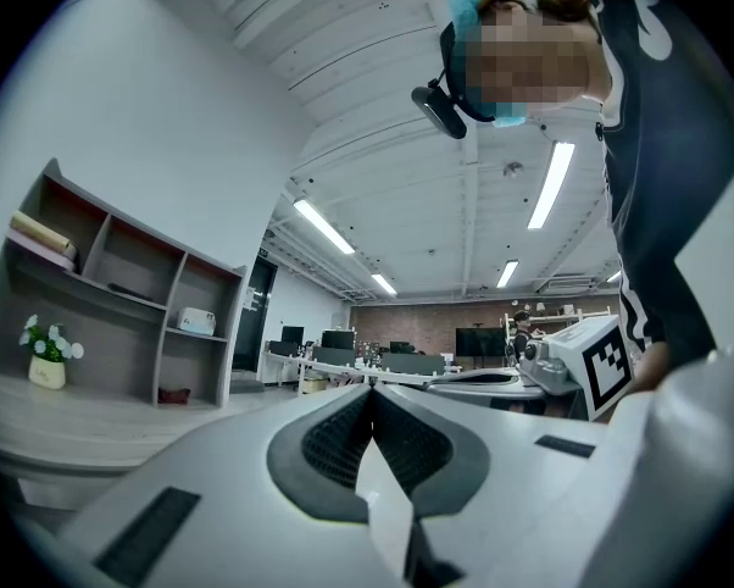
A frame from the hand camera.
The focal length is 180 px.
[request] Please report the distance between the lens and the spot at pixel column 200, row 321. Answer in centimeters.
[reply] 55.2 centimeters from the camera.
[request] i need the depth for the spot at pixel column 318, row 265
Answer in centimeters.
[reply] Approximately 409.0 centimeters.
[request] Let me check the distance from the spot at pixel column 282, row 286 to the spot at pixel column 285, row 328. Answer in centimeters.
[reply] Somewhere around 106.9 centimeters.
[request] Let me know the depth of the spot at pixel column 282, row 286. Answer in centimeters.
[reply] The camera is 393.5 centimeters from the spot at pixel column 282, row 286.
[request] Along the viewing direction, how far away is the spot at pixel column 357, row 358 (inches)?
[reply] 105.5 inches or so.
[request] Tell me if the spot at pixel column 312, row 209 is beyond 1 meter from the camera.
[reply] Yes
